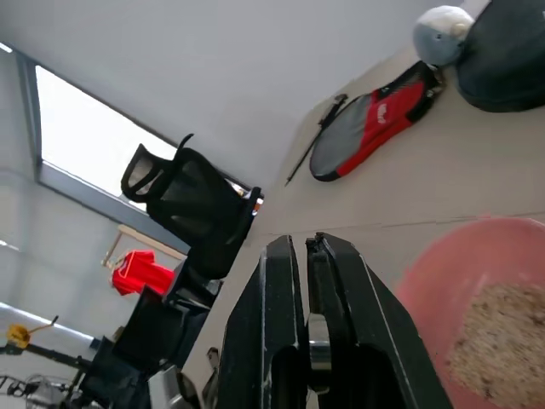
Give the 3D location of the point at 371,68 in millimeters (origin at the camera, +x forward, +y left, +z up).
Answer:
(670, -205, 274)

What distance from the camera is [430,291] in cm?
25.3

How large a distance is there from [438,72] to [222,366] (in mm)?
480

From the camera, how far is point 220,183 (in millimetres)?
1197

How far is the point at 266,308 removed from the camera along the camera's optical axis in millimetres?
66

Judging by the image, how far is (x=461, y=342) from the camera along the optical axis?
23.6cm

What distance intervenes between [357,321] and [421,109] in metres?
0.431

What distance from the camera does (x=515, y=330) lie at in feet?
0.696

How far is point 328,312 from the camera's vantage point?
0.221 ft

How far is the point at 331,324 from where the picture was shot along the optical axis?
65mm

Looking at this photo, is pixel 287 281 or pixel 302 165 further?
pixel 302 165

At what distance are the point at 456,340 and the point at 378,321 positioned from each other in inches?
8.69

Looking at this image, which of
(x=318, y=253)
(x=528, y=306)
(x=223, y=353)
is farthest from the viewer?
(x=528, y=306)

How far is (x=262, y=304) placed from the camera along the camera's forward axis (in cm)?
6.8

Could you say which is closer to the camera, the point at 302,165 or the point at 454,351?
the point at 454,351

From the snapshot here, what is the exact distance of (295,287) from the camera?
7.1cm

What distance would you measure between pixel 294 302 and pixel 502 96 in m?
0.346

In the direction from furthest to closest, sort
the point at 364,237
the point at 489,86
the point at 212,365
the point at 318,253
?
the point at 212,365
the point at 364,237
the point at 489,86
the point at 318,253

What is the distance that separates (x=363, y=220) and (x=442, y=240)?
0.190 metres

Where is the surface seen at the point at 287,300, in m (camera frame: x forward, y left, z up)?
(0.068, -0.004, -0.019)

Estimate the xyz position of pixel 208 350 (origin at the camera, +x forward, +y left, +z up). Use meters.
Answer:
(0.680, 0.124, -0.295)

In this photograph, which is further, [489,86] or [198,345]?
[198,345]

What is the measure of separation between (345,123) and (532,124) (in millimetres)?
328
